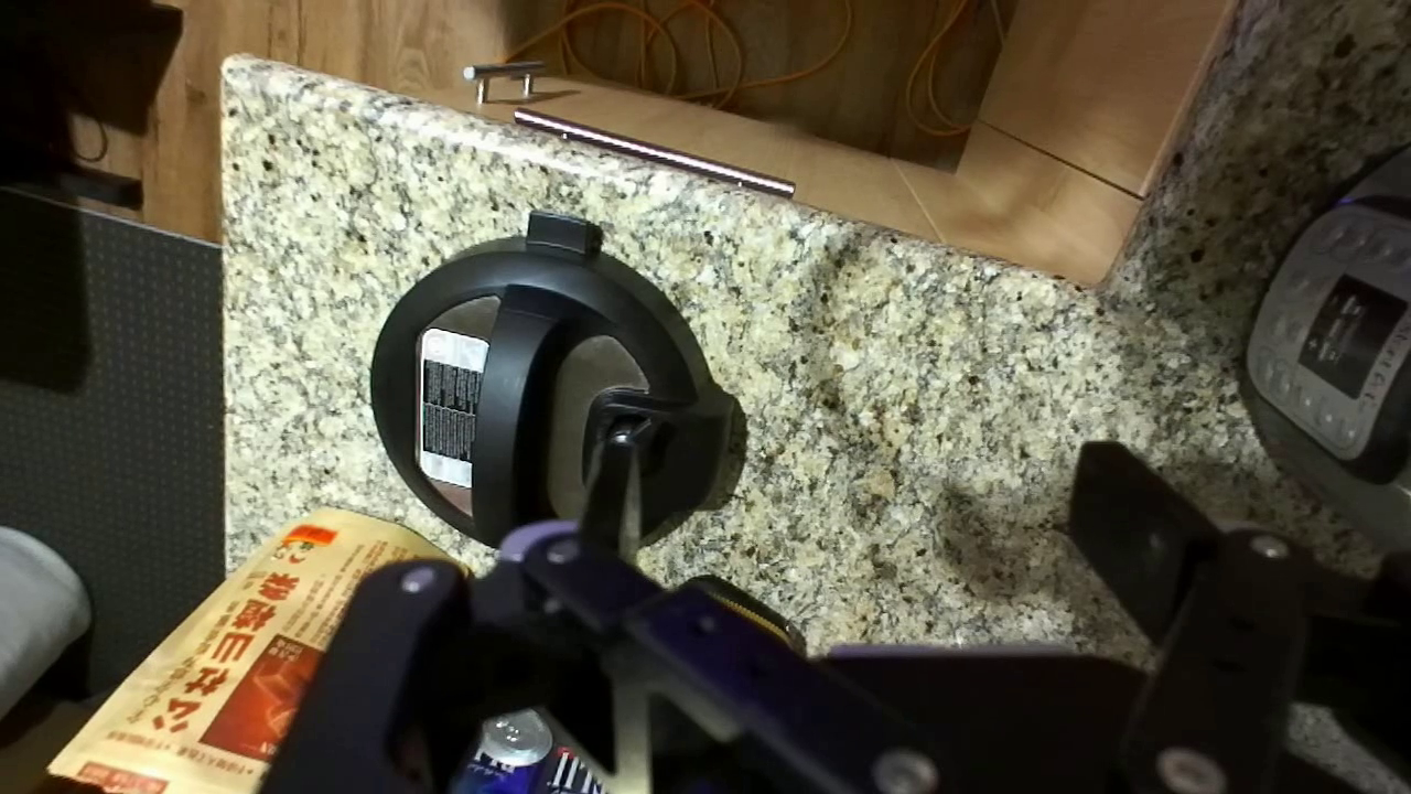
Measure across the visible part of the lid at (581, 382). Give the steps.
True size ≈ 22.2 cm
Edge pixels: (411, 491), (683, 318)
Size in pixels = √((683 − 411)² + (491 − 318)²) = 322 px
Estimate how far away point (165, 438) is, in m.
1.671
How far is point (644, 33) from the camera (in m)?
1.232
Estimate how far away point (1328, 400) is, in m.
0.363
